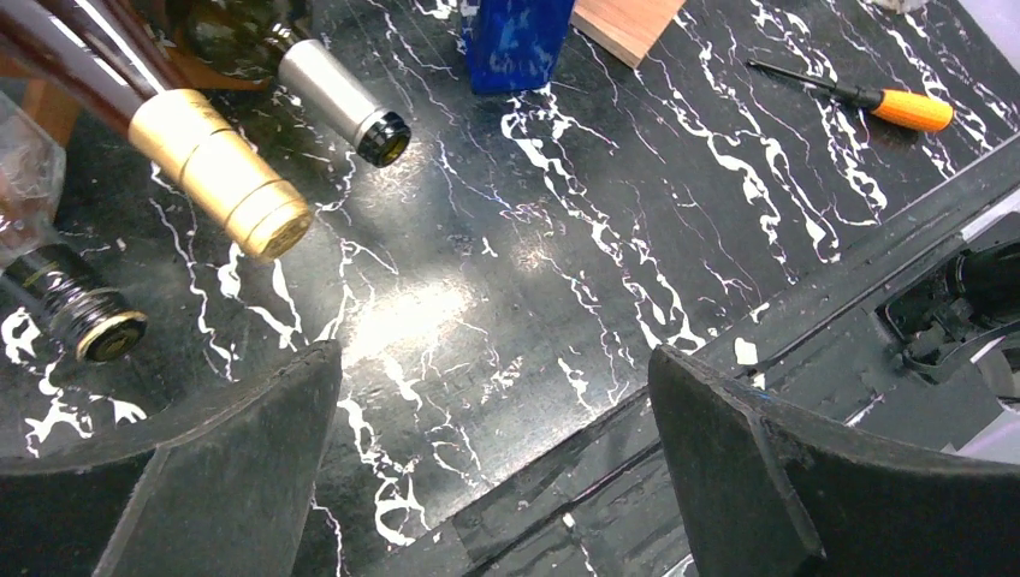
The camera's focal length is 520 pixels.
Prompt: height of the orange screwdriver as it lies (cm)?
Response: 2.5 cm.

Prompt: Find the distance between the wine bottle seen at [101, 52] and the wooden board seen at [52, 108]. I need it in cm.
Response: 10.8 cm.

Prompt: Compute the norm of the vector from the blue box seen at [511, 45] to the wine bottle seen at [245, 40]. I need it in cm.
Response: 16.3 cm.

